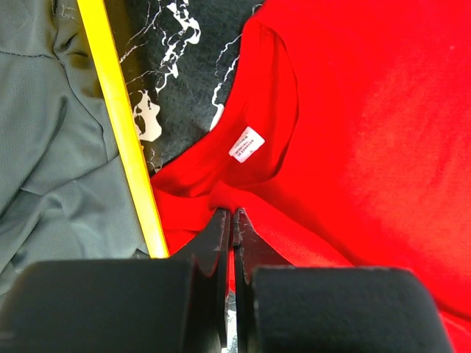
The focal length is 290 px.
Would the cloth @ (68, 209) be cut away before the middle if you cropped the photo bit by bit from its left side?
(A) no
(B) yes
B
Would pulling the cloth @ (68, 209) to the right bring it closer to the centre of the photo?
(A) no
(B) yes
B
